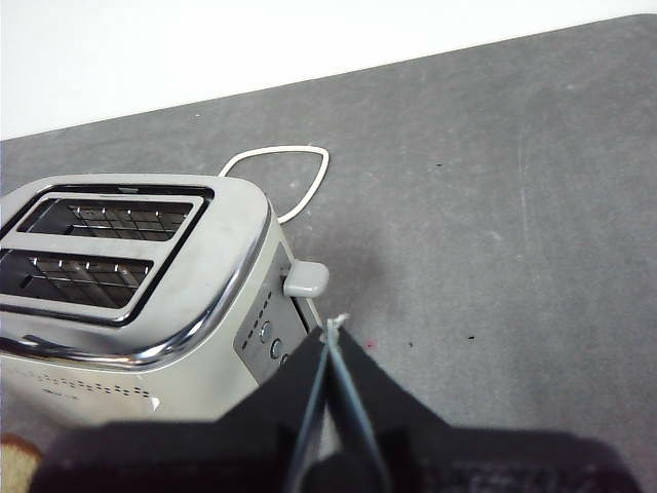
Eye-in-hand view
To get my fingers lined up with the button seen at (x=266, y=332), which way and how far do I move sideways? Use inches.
Left 2 inches
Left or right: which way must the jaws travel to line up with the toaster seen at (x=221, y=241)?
Left
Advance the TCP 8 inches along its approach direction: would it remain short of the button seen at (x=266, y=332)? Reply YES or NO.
NO
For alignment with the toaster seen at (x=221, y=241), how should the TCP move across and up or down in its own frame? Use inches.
Left 3 inches, down 1 inch
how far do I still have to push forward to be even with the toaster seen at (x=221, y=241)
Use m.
Approximately 0.15 meters
